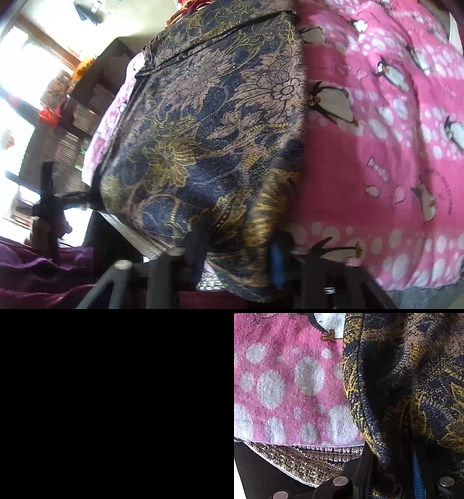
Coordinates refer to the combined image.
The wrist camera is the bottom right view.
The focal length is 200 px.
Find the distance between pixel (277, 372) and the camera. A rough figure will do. Looking through the camera, pixel (277, 372) is about 0.11 m away.
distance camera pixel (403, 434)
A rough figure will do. The depth of pixel (403, 434) is 0.11 m.
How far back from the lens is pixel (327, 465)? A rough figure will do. In camera coordinates, pixel (327, 465) has a depth of 0.12 m.
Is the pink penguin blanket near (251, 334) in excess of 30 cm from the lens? no
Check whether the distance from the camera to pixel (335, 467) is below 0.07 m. no
